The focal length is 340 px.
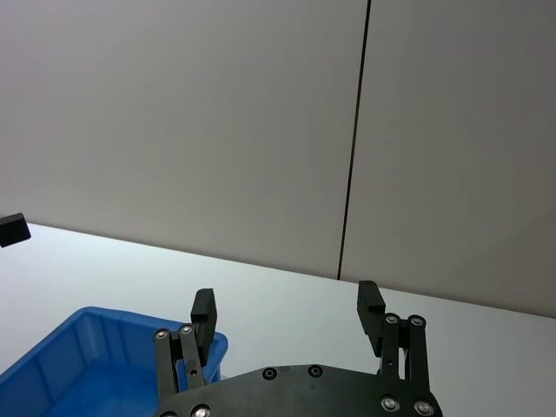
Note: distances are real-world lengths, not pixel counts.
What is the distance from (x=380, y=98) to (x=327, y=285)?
0.952 feet

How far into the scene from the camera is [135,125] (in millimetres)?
573

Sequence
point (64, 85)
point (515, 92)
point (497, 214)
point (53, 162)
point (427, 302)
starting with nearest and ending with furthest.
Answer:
point (515, 92), point (497, 214), point (427, 302), point (64, 85), point (53, 162)

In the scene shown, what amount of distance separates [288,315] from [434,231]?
242mm

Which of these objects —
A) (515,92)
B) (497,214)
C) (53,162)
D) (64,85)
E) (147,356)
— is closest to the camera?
(147,356)

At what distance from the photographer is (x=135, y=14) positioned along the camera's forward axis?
50.5 centimetres

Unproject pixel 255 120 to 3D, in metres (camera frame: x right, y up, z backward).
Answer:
(-0.031, 0.132, -0.510)

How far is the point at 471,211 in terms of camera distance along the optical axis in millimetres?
466

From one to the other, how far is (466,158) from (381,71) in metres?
0.158

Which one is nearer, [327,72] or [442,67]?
[442,67]

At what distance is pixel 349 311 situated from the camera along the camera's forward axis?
492 millimetres

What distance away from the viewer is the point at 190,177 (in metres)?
0.580

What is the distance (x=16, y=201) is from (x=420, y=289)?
2.679ft

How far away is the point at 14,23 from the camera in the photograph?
0.564 metres

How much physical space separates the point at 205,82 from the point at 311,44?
167mm

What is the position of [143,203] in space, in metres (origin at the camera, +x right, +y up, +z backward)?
(-0.245, 0.010, -0.629)

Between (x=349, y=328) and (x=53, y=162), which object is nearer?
(x=349, y=328)

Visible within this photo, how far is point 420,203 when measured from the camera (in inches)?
19.03

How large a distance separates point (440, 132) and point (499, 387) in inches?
12.12

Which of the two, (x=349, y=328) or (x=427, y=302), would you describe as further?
(x=427, y=302)

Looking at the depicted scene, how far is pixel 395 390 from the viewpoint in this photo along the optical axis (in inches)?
4.07

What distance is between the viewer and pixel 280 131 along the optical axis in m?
0.506

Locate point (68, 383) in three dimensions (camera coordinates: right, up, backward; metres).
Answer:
(-0.219, -0.184, -0.356)
